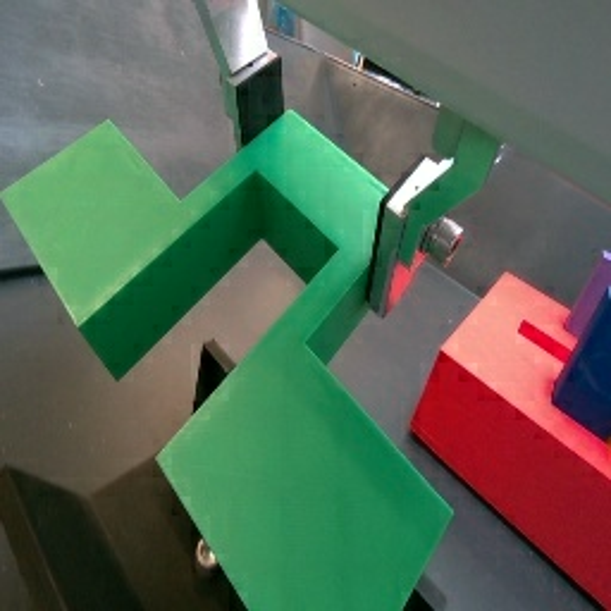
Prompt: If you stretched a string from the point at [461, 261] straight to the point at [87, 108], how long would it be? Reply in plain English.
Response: The point at [461, 261] and the point at [87, 108] sit about 448 millimetres from each other.

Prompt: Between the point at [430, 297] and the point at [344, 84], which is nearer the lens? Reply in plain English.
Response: Looking at the point at [344, 84] and the point at [430, 297], what sits nearer the lens is the point at [430, 297].

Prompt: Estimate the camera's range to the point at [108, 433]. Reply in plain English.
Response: The point at [108, 433] is at a depth of 184 millimetres.

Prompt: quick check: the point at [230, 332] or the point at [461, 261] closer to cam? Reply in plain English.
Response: Measured from the camera, the closer of the point at [230, 332] and the point at [461, 261] is the point at [230, 332].

